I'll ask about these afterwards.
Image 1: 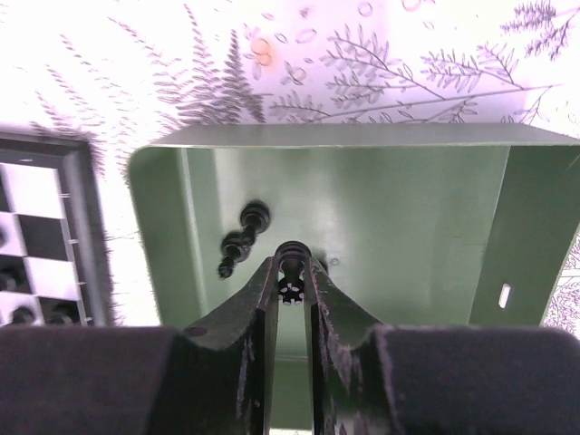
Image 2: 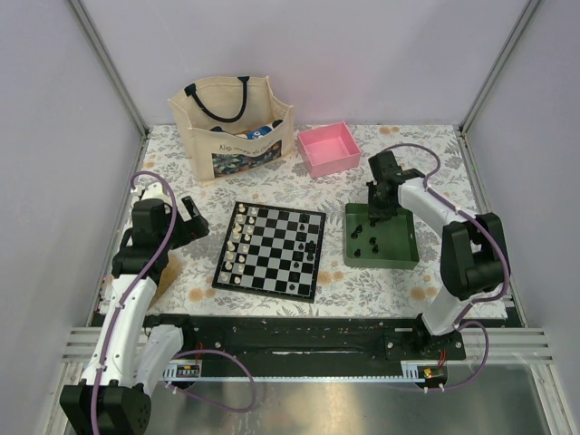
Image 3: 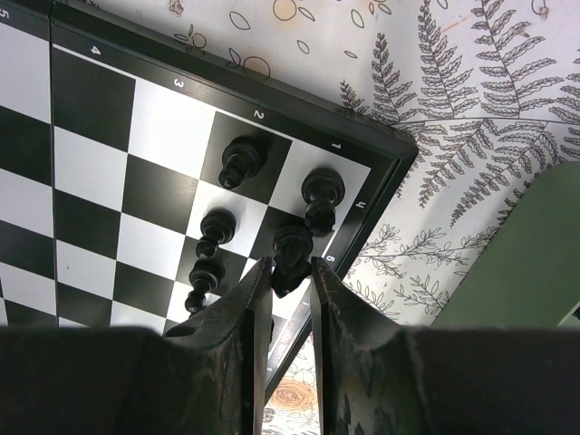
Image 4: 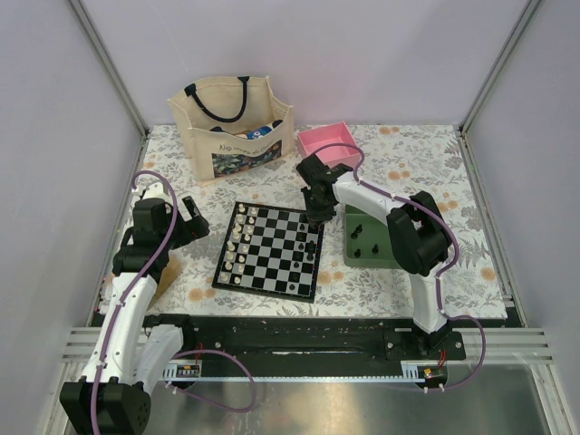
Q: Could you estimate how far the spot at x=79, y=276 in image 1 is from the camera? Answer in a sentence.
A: The camera's distance to the spot at x=79, y=276 in image 1 comes out to 237 mm.
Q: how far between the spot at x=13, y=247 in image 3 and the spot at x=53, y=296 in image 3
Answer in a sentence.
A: The 3D distance between the spot at x=13, y=247 in image 3 and the spot at x=53, y=296 in image 3 comes to 36 mm.
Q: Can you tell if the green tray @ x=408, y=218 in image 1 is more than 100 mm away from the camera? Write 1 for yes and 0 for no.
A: 1
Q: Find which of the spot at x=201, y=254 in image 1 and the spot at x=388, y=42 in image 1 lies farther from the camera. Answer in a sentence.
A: Of the spot at x=201, y=254 in image 1 and the spot at x=388, y=42 in image 1, the camera is farther from the spot at x=201, y=254 in image 1.
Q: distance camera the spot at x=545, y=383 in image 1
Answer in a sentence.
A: Relative to the camera, the spot at x=545, y=383 in image 1 sits at a depth of 30 mm.
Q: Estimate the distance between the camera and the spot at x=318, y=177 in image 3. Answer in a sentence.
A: Along the camera's viewing axis, the spot at x=318, y=177 in image 3 is 139 mm out.
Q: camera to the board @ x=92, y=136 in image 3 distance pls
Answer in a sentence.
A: In camera coordinates, the board @ x=92, y=136 in image 3 has a depth of 146 mm.
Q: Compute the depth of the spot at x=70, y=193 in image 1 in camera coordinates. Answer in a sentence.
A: The distance from the camera to the spot at x=70, y=193 in image 1 is 212 mm.
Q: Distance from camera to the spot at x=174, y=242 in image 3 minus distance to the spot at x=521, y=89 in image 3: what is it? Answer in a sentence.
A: Relative to the spot at x=521, y=89 in image 3, the spot at x=174, y=242 in image 3 is further back by 38 mm.
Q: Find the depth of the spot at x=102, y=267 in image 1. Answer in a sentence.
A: Relative to the camera, the spot at x=102, y=267 in image 1 sits at a depth of 249 mm.
